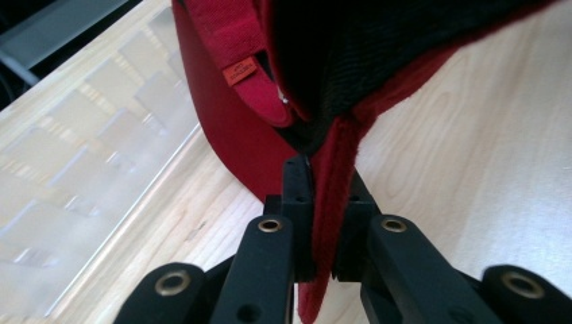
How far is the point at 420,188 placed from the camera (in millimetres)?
195

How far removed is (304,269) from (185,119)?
8.24 inches

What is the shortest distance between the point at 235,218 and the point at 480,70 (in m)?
0.23

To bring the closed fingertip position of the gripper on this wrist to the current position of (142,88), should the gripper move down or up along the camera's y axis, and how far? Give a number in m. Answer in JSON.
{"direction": "up", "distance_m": 0.061}

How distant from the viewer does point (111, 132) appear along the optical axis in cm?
20.1

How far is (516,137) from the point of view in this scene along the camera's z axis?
0.653 feet

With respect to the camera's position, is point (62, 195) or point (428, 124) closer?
point (62, 195)

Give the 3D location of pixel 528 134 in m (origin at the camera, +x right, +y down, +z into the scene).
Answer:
(0.165, -0.020, 0.198)

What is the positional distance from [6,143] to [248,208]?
12.29 inches

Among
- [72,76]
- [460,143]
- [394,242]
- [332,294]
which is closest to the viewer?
[394,242]

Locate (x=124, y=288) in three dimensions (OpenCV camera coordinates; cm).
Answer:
(-11.4, 8.8, 20.3)

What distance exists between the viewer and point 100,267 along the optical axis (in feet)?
0.70

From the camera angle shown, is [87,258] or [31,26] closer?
[87,258]

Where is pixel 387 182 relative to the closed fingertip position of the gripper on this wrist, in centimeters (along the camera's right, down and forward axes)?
(6.1, 0.8, 9.0)

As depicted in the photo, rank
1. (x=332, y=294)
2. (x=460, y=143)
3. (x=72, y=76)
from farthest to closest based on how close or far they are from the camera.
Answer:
1. (x=72, y=76)
2. (x=460, y=143)
3. (x=332, y=294)

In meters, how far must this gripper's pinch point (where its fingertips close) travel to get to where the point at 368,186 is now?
0.10

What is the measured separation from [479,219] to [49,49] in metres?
1.73

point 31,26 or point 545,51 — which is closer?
point 545,51

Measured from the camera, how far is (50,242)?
0.625 feet

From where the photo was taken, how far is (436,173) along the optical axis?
19.8cm

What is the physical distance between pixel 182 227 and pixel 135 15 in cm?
36.6

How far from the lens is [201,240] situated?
209 millimetres

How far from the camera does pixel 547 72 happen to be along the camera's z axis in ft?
0.73

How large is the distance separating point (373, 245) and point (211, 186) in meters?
0.18

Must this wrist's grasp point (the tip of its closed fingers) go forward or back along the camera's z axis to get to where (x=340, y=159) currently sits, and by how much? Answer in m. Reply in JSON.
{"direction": "back", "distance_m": 0.046}

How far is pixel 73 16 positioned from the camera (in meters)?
1.33

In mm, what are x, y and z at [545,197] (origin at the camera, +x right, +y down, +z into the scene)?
(156, 21, 174)
